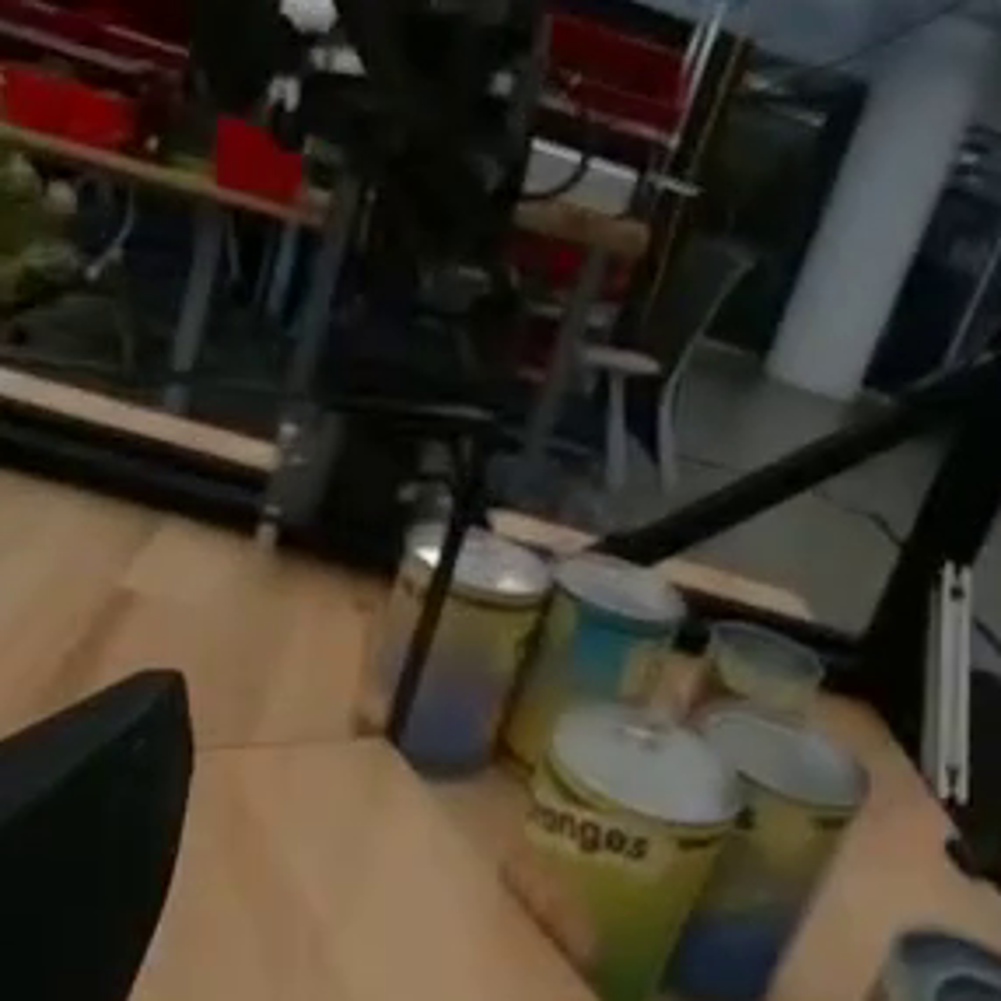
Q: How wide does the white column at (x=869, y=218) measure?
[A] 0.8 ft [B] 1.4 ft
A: B
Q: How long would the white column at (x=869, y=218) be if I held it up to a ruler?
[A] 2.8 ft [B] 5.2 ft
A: B
